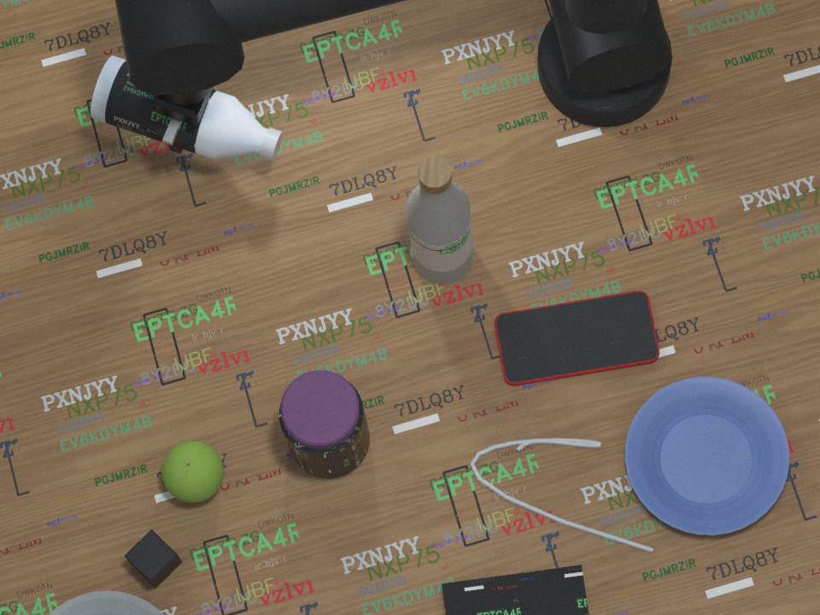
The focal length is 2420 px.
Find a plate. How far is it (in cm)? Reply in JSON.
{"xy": [707, 455], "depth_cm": 233.3}
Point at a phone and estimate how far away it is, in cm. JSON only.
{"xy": [576, 338], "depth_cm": 237.1}
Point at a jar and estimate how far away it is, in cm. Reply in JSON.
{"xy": [325, 424], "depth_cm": 224.0}
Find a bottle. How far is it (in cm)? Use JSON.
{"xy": [206, 138], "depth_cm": 234.4}
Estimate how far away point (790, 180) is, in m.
2.421
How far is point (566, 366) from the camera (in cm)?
236.3
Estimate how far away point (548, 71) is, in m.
2.432
